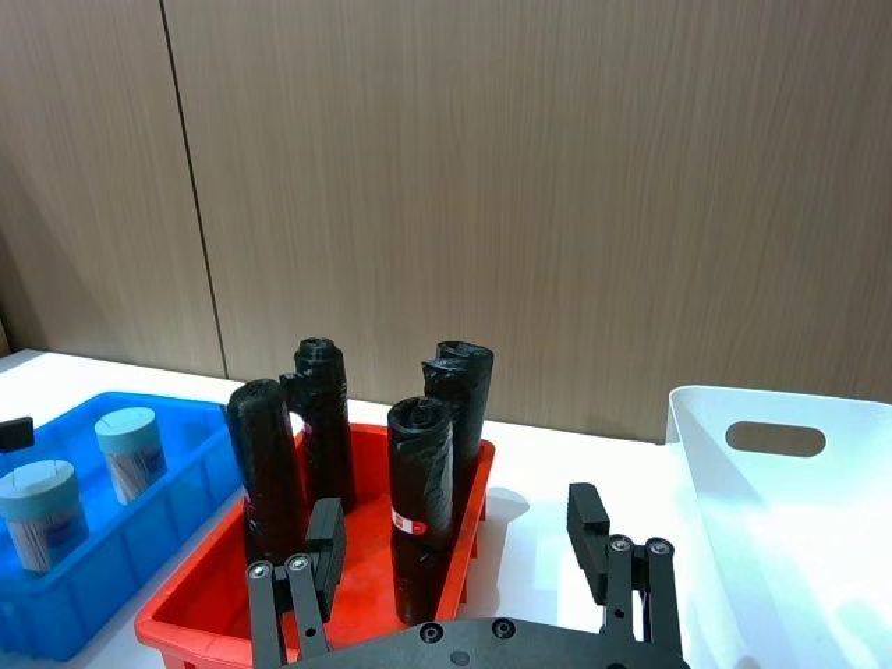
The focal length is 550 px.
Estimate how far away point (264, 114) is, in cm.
61.4
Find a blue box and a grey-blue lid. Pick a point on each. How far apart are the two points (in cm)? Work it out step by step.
Blue box: at (53, 612), depth ≈ 34.5 cm
Grey-blue lid: at (42, 488), depth ≈ 40.1 cm
Gap in the image plane ≈ 7.9 cm
Depth gap = 40.1 − 34.5 = 5.6 cm
Total distance = √(gap in the image plane² + depth gap²) = √(7.9² + 5.6²) = 9.7 cm
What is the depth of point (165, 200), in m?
0.693
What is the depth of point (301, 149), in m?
0.615
